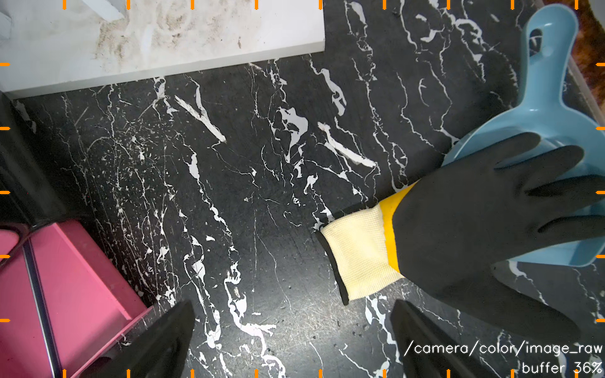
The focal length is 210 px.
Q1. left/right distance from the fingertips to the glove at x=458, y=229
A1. Looks like 5.6 inches to the right.

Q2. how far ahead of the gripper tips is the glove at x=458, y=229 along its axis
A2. About 3.5 inches.

